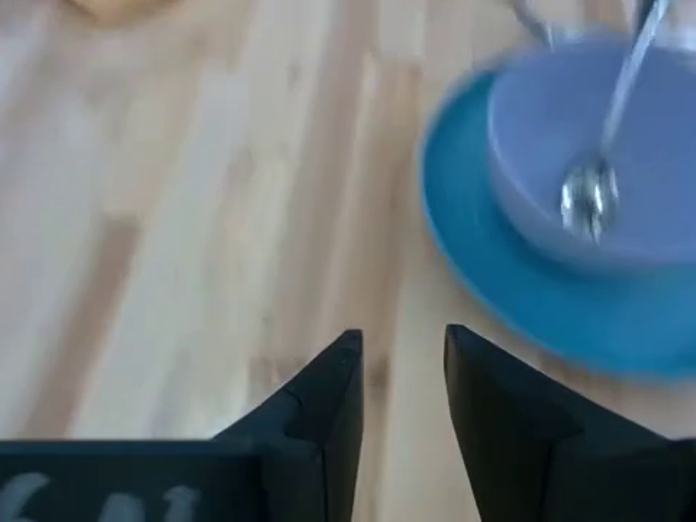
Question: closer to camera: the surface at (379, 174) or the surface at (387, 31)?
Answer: The surface at (379, 174).

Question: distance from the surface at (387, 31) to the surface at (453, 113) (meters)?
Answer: ~0.130 m.

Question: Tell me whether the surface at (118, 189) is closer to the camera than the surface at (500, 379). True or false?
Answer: False.

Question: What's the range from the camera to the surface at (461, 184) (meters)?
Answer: ~0.321 m.

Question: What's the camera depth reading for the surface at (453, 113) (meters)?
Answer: ~0.329 m.

